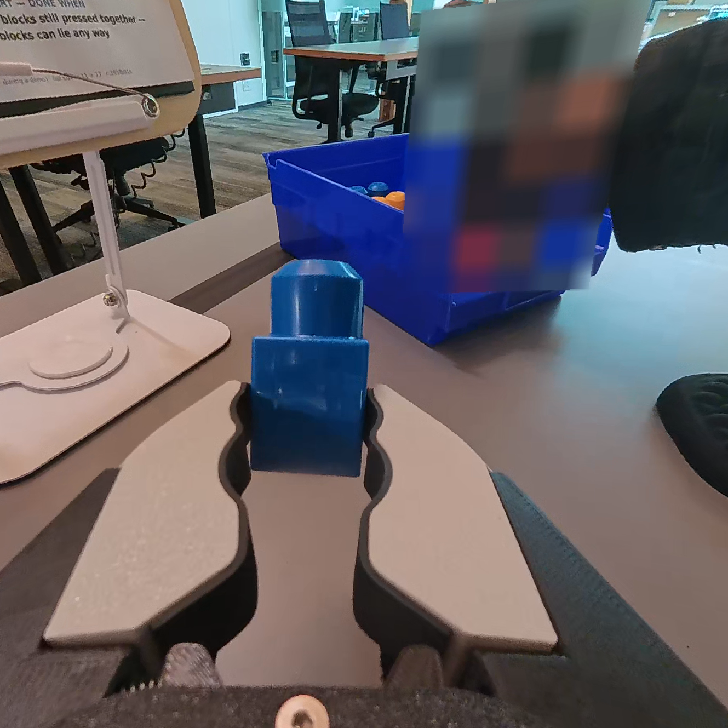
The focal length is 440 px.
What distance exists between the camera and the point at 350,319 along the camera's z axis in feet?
0.419

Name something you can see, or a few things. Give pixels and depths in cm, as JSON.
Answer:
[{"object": "grey table", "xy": [552, 464], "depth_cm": 29.4}, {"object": "blue single-stud block", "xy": [308, 402], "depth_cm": 11.9}, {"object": "blue bin", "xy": [353, 242], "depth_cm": 42.8}, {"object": "white document stand", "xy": [57, 379], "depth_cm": 30.9}]

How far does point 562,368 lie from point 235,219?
476 millimetres

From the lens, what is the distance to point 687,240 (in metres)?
0.339

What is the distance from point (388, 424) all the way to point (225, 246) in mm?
515

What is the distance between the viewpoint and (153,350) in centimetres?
35.7

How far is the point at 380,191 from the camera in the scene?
574mm

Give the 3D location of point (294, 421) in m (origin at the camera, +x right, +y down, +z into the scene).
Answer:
(-0.020, 0.016, 0.119)

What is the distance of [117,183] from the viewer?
7.349 ft

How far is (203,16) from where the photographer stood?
5131 mm

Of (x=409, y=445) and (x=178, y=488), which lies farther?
(x=409, y=445)

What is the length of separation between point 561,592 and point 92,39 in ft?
1.228

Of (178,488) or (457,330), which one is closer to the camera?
(178,488)

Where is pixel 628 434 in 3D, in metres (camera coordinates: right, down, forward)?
(0.179, 0.052, 0.326)

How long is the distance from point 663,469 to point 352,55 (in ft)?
10.612

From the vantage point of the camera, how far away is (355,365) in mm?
119

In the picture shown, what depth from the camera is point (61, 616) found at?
5.4 cm
